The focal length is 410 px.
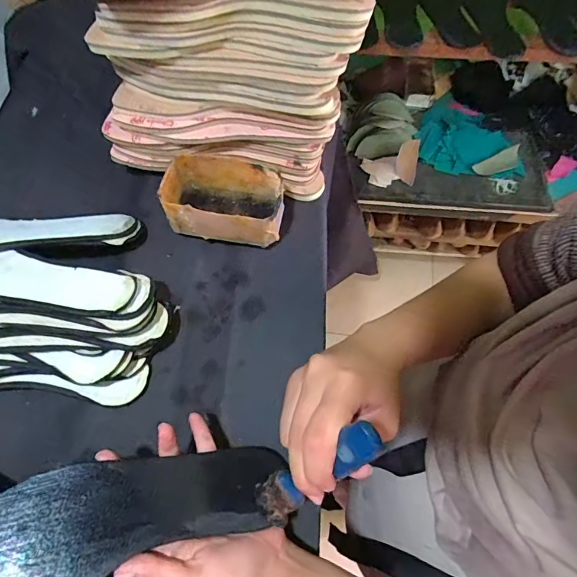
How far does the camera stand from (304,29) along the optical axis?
36.5cm

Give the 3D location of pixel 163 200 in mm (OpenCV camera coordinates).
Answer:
(-130, -91, 420)

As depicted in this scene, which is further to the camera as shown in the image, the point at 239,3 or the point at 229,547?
the point at 239,3

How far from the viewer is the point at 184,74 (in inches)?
15.62

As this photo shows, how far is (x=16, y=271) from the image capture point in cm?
39.2

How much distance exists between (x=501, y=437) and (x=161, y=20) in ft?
1.346

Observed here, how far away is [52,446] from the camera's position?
0.382 metres

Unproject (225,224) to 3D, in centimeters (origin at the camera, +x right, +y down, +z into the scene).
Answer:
(-6.7, -6.7, 42.9)

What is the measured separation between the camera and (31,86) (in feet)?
2.006

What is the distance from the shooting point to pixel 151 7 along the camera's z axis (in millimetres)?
337

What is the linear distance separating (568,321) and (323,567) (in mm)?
249

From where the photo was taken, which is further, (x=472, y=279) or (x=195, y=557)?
(x=472, y=279)

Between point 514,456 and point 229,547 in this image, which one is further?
point 229,547

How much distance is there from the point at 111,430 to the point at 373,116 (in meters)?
0.758

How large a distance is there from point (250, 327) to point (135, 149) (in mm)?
249

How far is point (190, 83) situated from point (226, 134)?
6.2 cm

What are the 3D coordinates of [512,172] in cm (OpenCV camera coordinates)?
(45.6, -23.8, 85.4)

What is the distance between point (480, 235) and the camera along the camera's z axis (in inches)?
41.19

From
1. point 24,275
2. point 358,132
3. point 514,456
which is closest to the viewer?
point 514,456

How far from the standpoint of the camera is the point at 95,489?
0.962 ft

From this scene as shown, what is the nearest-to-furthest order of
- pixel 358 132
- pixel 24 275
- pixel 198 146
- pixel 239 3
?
pixel 239 3, pixel 24 275, pixel 198 146, pixel 358 132

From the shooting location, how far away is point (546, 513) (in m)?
0.220

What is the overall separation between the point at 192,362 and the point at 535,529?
298 mm
